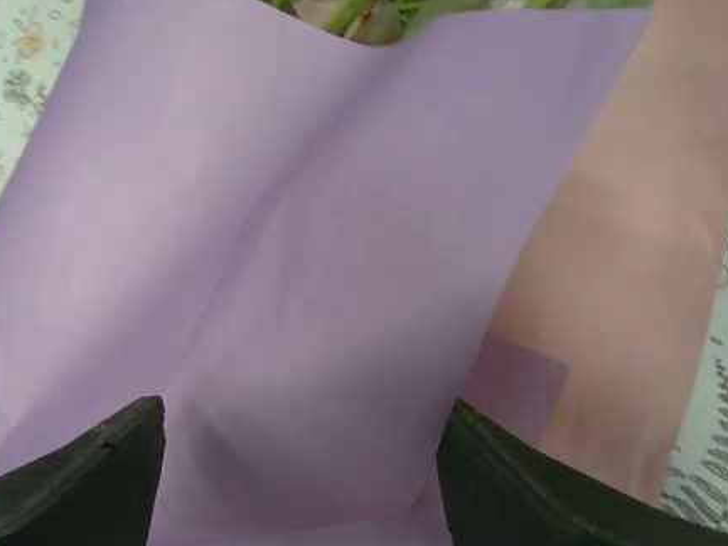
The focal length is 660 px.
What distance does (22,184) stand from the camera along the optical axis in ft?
0.707

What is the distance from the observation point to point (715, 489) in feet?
0.649

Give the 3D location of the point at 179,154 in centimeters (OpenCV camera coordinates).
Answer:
(-5.5, -3.5, 19.5)

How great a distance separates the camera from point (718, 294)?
0.208 meters

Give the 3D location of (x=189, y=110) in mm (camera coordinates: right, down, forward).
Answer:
(-52, -48, 197)

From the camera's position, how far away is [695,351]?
0.204 meters

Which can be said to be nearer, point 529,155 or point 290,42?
point 529,155

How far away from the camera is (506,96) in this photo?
15.2 cm

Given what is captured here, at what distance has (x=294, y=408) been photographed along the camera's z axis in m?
0.155

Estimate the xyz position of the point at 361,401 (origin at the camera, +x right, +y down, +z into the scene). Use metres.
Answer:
(-0.001, 0.030, 0.151)

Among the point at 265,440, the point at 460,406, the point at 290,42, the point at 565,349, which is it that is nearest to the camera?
the point at 460,406

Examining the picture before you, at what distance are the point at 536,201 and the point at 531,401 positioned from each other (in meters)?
0.087

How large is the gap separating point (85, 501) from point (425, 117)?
4.31 inches

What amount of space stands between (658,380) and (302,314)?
4.57 inches

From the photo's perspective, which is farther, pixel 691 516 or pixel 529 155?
pixel 691 516

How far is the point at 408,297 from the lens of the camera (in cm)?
15.0

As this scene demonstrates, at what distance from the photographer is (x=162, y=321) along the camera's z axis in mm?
188

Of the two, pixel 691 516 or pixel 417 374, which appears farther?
pixel 691 516

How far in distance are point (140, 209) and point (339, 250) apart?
0.242 feet

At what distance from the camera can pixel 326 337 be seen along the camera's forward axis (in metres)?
0.153

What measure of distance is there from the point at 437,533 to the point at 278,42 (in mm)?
151

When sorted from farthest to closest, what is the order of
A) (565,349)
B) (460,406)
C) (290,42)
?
(565,349) > (290,42) > (460,406)
